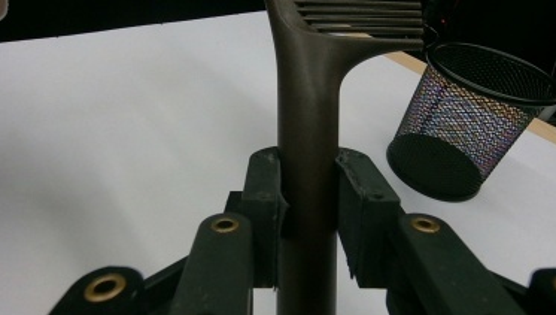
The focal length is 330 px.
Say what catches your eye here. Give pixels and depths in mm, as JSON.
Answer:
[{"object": "cup", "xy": [471, 123], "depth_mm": 214}]

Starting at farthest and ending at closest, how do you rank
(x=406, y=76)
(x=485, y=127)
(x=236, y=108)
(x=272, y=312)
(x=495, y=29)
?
1. (x=495, y=29)
2. (x=406, y=76)
3. (x=236, y=108)
4. (x=485, y=127)
5. (x=272, y=312)

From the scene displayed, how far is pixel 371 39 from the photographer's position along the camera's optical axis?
84 mm

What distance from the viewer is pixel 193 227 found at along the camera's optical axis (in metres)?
0.21

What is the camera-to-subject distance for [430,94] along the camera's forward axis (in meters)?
0.23

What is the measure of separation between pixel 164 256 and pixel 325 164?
0.15 meters

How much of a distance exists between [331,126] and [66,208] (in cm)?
20.1

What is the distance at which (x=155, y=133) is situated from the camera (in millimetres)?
274

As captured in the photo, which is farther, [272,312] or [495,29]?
[495,29]

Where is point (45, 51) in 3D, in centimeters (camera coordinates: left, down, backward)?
(25.1, -11.4, -34.7)

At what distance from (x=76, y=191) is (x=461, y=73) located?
0.994ft

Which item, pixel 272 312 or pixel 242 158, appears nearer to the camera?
pixel 272 312

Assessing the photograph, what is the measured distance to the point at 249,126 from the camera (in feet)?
0.98

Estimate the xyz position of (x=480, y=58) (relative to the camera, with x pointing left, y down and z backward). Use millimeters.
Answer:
(-162, -79, -256)

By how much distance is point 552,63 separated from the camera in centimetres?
140.9

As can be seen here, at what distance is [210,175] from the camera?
247mm

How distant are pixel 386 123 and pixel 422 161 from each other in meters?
0.09

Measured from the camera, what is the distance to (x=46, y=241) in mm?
191
